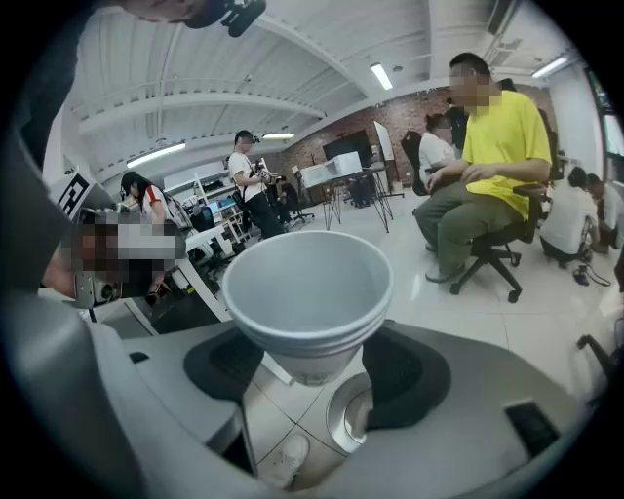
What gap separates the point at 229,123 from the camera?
2.563 metres

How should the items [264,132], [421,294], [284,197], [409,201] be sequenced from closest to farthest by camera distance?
[421,294] < [409,201] < [284,197] < [264,132]

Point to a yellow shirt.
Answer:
(497,135)

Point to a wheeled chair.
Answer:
[491, 258]

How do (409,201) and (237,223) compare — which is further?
(237,223)

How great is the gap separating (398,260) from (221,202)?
12.104 feet

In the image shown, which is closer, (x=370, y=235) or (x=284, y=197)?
(x=370, y=235)

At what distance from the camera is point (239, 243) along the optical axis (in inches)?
97.24

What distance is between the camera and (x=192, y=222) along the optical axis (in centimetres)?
165.2

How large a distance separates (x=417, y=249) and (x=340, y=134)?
3543mm

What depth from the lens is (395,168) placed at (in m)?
3.408

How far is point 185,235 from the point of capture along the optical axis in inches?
50.50

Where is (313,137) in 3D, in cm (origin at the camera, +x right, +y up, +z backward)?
(4.3, 360.8, -425.5)

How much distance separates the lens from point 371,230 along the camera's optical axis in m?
1.814

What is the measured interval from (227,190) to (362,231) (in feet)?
11.041

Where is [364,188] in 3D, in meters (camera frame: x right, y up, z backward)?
(1.097, 1.208, -2.885)

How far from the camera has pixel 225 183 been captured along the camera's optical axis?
11.185ft

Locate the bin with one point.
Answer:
(350, 414)

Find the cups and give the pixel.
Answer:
(306, 291)

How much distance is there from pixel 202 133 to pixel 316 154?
3.461 m

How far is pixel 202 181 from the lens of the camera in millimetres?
2849
